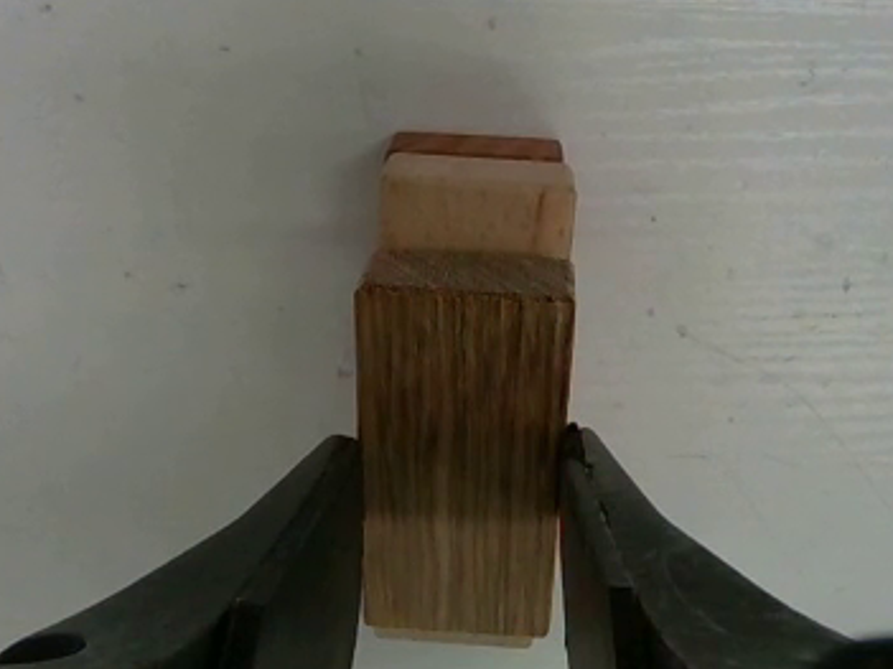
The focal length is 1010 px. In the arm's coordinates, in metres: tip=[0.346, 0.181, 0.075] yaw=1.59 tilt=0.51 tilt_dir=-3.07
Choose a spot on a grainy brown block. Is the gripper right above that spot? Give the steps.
Grainy brown block: at (461, 331)
Spot straight below the gripper: (463, 449)
Gap right in the picture ≈ 0.000 m
Gap up in the picture ≈ 0.022 m
Picture right, in the arm's axes = (cos(yaw), sin(yaw)) = (cos(1.59), sin(1.59)) = (-0.019, 1.000)
Picture up, in the arm's axes = (-sin(yaw), cos(yaw)) = (-1.000, -0.019)
Move = gap right · picture right + gap up · picture up = 0.000 · (-0.019, 1.000) + 0.022 · (-1.000, -0.019) = (-0.022, 0.000) m
Goal = tip + move = (0.346, 0.181) + (-0.022, 0.000) = (0.324, 0.181) m
Length of the move = √((-0.022)² + 0.000²) = 0.022 m
Lined up (within 0.02 m)? 0.022 ≥ 0.02, so no
